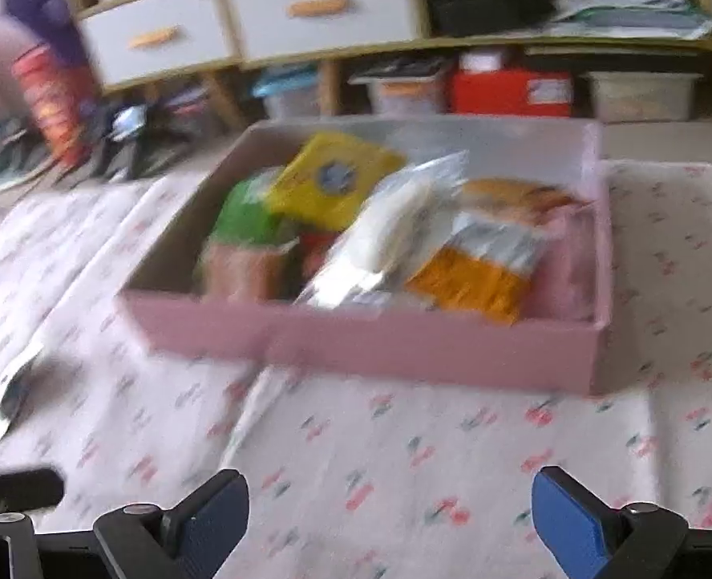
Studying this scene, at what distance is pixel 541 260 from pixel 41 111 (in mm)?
1575

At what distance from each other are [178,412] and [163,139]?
1.207 meters

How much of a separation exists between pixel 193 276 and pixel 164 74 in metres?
1.045

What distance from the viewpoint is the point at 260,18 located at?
1100 millimetres

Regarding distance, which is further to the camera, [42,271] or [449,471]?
[42,271]

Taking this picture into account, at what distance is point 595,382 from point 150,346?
243 mm

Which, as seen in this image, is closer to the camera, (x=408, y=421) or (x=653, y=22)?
(x=408, y=421)

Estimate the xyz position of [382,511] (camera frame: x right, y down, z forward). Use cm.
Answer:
(1.0, 9.2, 23.7)

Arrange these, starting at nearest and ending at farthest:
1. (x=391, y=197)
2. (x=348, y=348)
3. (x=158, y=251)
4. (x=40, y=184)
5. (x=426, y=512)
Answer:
(x=426, y=512)
(x=348, y=348)
(x=391, y=197)
(x=158, y=251)
(x=40, y=184)

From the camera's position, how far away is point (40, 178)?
1510mm

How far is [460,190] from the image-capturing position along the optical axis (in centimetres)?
31.3

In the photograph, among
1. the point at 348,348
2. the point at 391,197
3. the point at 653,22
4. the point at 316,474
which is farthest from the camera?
the point at 653,22

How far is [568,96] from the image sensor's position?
41.12 inches

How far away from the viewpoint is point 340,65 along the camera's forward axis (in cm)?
118.4

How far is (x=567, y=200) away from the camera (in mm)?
328

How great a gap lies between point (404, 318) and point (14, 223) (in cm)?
47.3

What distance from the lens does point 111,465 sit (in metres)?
0.280

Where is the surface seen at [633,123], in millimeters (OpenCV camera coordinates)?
(540, -335, 1060)

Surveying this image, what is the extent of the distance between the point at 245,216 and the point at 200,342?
0.076 meters

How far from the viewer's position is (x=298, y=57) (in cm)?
114.7

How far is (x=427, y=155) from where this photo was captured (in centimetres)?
41.6

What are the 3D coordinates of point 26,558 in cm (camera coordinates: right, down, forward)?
(-4.8, 3.7, 7.0)

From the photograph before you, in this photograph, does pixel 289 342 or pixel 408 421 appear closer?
pixel 408 421
